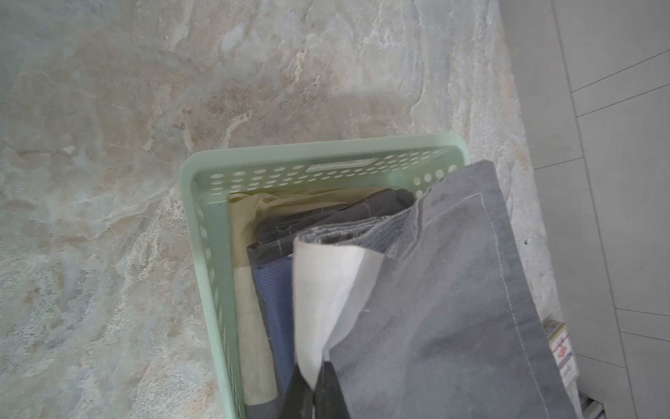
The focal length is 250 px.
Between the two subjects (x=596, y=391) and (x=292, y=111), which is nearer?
(x=292, y=111)

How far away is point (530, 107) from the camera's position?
452 mm

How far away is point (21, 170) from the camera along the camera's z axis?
172 mm

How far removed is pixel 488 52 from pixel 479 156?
0.161 m

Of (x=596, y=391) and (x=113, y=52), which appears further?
(x=596, y=391)

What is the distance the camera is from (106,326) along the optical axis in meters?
0.185

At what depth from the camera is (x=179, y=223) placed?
0.700 ft

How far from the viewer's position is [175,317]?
206 millimetres

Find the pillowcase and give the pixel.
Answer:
[448,302]

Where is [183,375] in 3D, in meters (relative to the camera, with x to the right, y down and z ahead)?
(-0.129, 0.132, 0.204)

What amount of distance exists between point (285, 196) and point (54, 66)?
0.197 m

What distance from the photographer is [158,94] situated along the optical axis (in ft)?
0.704

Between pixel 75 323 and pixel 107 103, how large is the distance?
0.530ft

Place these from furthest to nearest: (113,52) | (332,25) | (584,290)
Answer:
(584,290) > (332,25) > (113,52)

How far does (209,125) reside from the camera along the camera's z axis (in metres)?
0.229

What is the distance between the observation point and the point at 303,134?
0.878 feet

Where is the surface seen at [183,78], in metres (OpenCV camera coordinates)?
(-0.135, -0.109, 0.224)

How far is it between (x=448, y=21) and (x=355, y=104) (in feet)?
0.694
